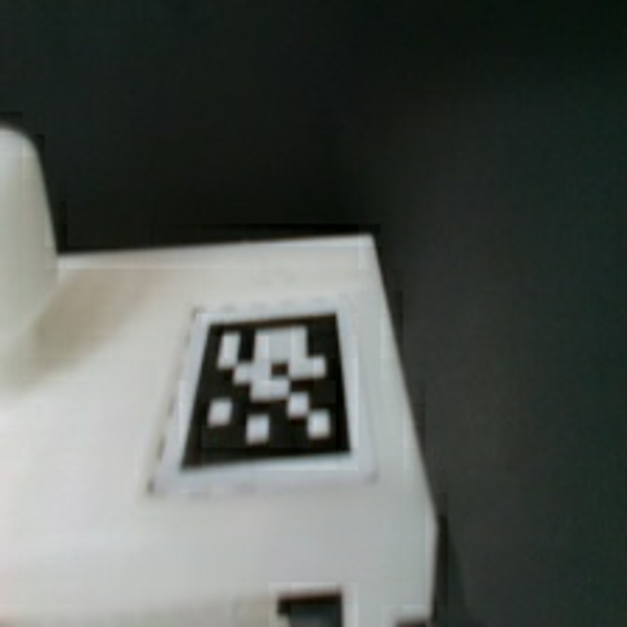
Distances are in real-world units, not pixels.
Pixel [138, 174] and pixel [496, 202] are 3 inches apart.
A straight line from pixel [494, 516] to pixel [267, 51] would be 3 inches long.
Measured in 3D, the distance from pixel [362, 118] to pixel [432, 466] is 2 inches.
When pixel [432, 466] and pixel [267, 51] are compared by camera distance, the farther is pixel [432, 466].
